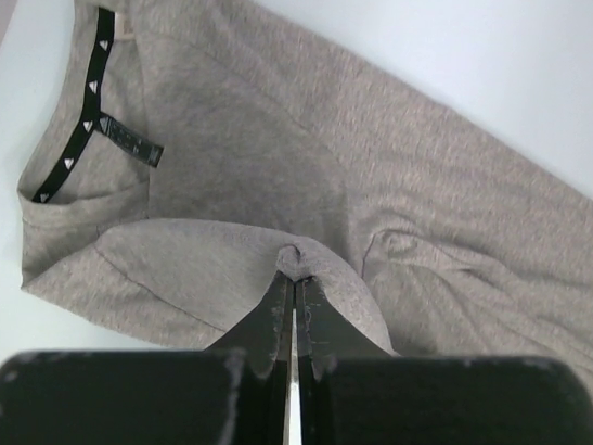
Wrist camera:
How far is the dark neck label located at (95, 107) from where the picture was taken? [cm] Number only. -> 30.5
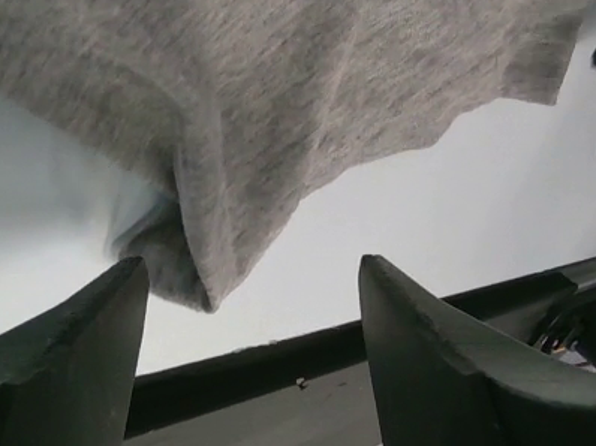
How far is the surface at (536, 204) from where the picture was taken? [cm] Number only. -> 33.6
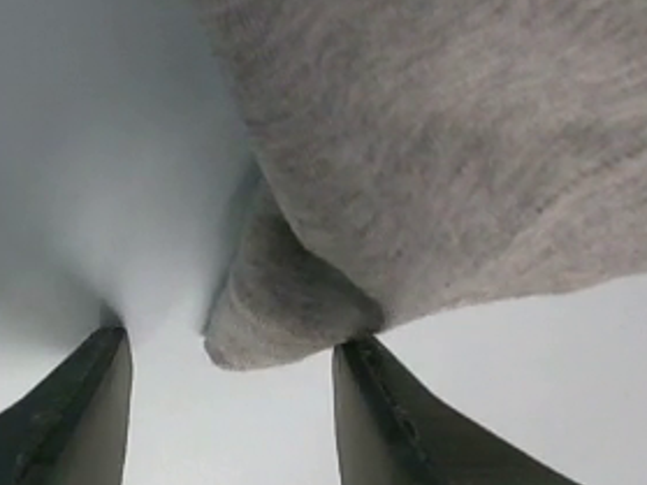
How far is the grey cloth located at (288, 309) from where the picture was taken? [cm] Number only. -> 13.9
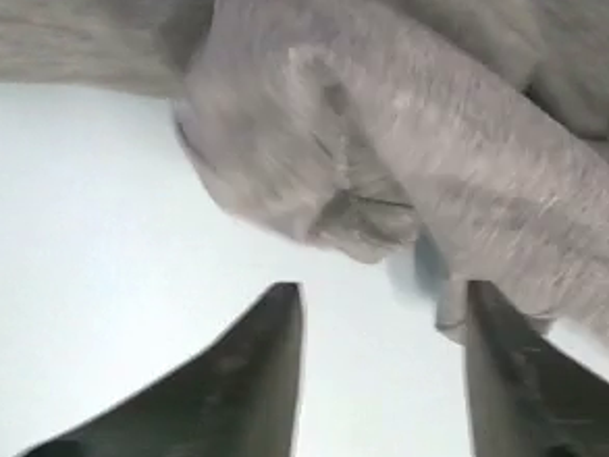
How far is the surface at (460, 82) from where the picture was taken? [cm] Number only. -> 21.5
